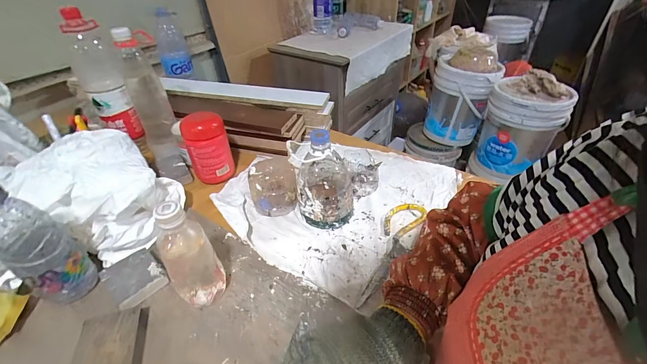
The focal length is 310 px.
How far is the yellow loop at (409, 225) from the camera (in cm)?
55.1
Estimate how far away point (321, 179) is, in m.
0.481
